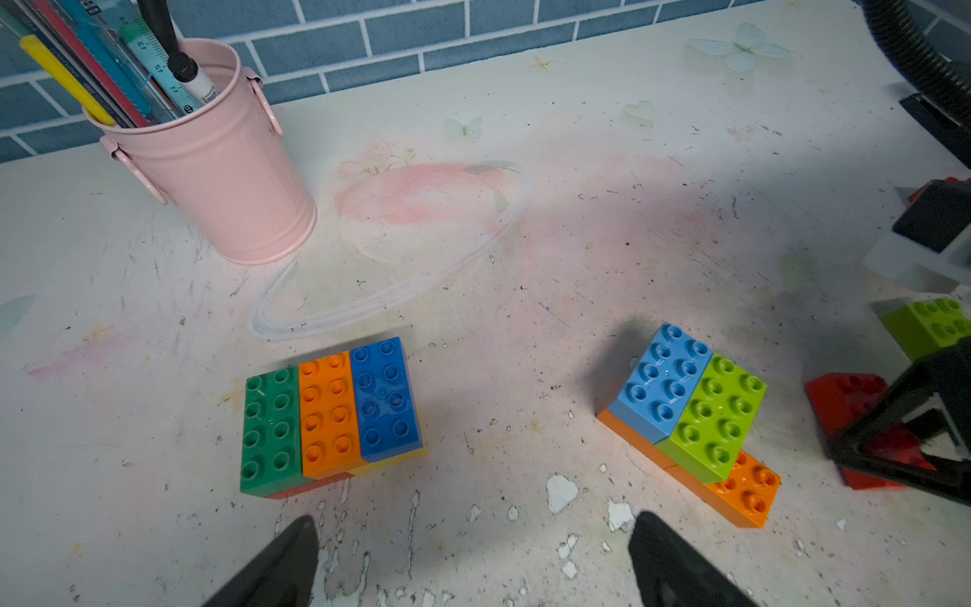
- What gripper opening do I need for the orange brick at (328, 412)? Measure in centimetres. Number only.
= 3.0
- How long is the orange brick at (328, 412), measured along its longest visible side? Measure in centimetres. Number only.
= 6.5
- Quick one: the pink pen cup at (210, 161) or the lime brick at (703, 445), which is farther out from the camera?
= pink pen cup
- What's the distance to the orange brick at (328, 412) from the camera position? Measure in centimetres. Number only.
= 19.8
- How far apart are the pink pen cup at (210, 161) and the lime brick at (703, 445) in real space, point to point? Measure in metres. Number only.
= 0.340
